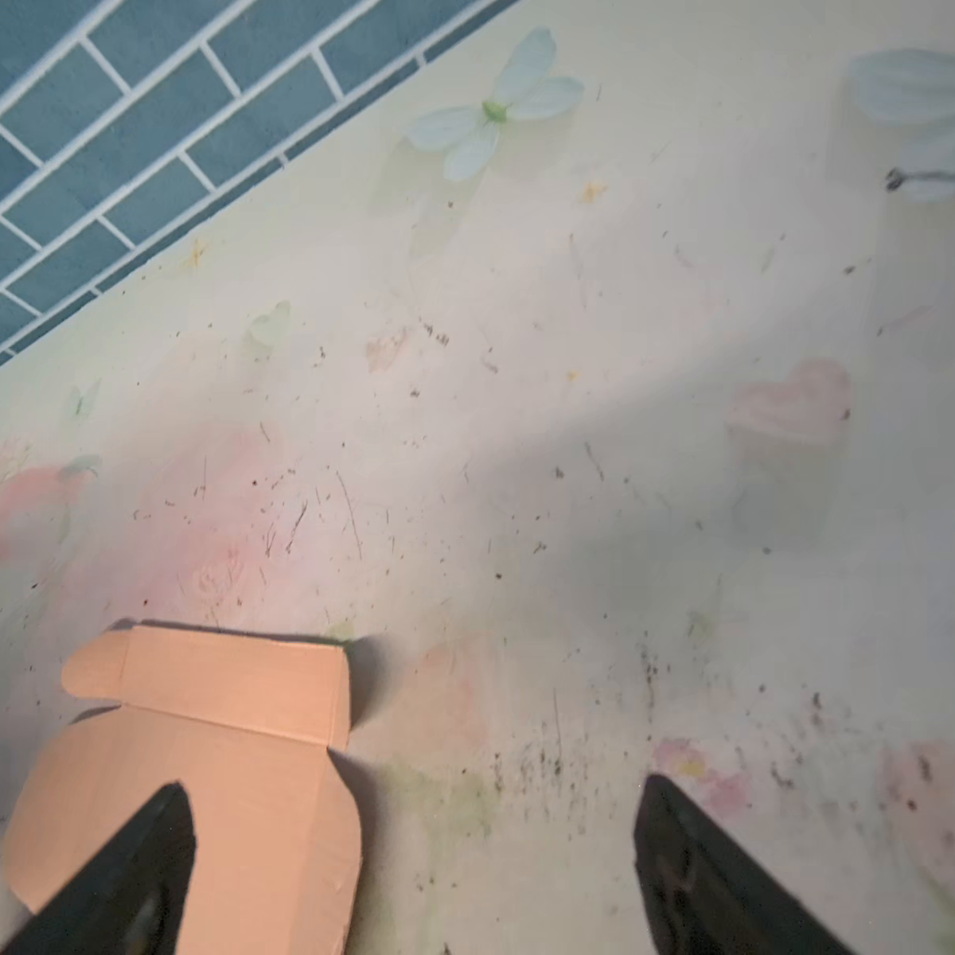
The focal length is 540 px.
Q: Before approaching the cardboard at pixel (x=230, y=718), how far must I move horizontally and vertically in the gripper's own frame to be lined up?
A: It's 8.5 cm left and 12.4 cm down in the gripper's frame.
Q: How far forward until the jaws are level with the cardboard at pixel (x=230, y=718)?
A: Approx. 13.3 cm.
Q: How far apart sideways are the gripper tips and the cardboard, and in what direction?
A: 8.5 cm left or so.
